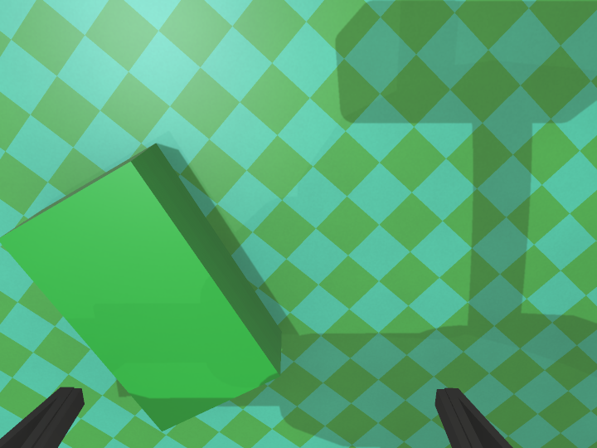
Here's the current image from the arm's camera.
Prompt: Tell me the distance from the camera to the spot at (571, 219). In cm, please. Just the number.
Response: 14.6

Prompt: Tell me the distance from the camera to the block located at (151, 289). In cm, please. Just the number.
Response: 12.7

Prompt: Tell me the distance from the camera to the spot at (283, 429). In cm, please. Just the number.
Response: 17.5

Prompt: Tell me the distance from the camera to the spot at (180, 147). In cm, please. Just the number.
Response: 13.6

